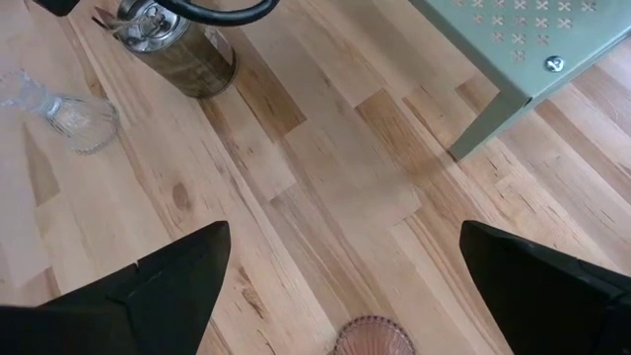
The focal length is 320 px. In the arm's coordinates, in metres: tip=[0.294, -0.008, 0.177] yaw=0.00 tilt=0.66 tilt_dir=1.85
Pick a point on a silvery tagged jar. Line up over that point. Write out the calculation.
Silvery tagged jar: at (182, 47)
Where the gripper would land: (375, 253)
Error right in the image: about -0.156 m
Error up in the image: about 0.173 m
Image right, in the arm's axes = (cos(yaw), sin(yaw)) = (cos(0.00), sin(0.00)) = (1.000, 0.000)
Image up, in the arm's axes = (-sin(yaw), cos(yaw)) = (0.000, 1.000)
Move = error right * image right + error up * image up = -0.156 * (1.000, 0.000) + 0.173 * (0.000, 1.000) = (-0.156, 0.173) m
New position = tip + move = (0.294, -0.008) + (-0.156, 0.173) = (0.138, 0.165) m
Length of the move = sqrt((-0.156)^2 + 0.173^2) = 0.233 m
Lined up to begin with (within 0.02 m)? 0.233 >= 0.02, so no
